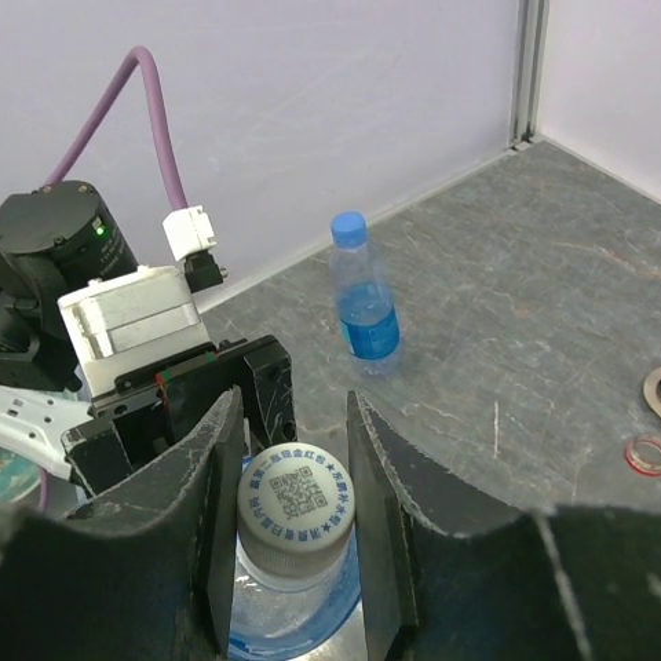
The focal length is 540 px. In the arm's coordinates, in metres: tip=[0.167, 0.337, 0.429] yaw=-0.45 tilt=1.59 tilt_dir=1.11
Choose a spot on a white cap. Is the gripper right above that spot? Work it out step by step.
White cap: pixel (296, 503)
Spot straight below the gripper: below the image
Gap right in the image ≈ 0.004 m
Gap up in the image ≈ -0.035 m (measured in the arm's xy plane; from this camera angle, the point appears above the landing spot)
Image right, in the arm's axes = (cos(yaw), sin(yaw)) = (cos(-0.45), sin(-0.45)) = (0.900, -0.435)
Image up, in the arm's axes = (-sin(yaw), cos(yaw)) = (0.435, 0.900)
Move = gap right × image right + gap up × image up = 0.004 × (0.900, -0.435) + (-0.035) × (0.435, 0.900) = (-0.012, -0.033) m
New position = tip + move = (0.167, 0.337) + (-0.012, -0.033) = (0.155, 0.304) m
Length of the move = √((-0.012)² + (-0.033)²) = 0.035 m
Lined up (within 0.02 m)? 0.035 ≥ 0.02, so no
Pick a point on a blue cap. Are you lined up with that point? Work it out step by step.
Blue cap: pixel (349, 226)
Spot straight below the gripper: below the image
Gap right in the image ≈ 0.005 m
Gap up in the image ≈ 0.317 m
Image right, in the arm's axes = (cos(yaw), sin(yaw)) = (cos(-0.45), sin(-0.45)) = (0.900, -0.435)
Image up, in the arm's axes = (-sin(yaw), cos(yaw)) = (0.435, 0.900)
Move = gap right × image right + gap up × image up = 0.005 × (0.900, -0.435) + 0.317 × (0.435, 0.900) = (0.142, 0.283) m
New position = tip + move = (0.167, 0.337) + (0.142, 0.283) = (0.309, 0.620) m
Length of the move = √(0.142² + 0.283²) = 0.317 m
Lined up (within 0.02 m)? 0.317 ≥ 0.02, so no
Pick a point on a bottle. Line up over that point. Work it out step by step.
Bottle: pixel (364, 296)
Spot straight below the gripper: below the image
Gap right in the image ≈ 0.006 m
Gap up in the image ≈ 0.306 m
Image right, in the arm's axes = (cos(yaw), sin(yaw)) = (cos(-0.45), sin(-0.45)) = (0.900, -0.435)
Image up, in the arm's axes = (-sin(yaw), cos(yaw)) = (0.435, 0.900)
Move = gap right × image right + gap up × image up = 0.006 × (0.900, -0.435) + 0.306 × (0.435, 0.900) = (0.139, 0.273) m
New position = tip + move = (0.167, 0.337) + (0.139, 0.273) = (0.306, 0.610) m
Length of the move = √(0.139² + 0.273²) = 0.306 m
Lined up before the move (within 0.02 m)? 0.306 ≥ 0.02, so no
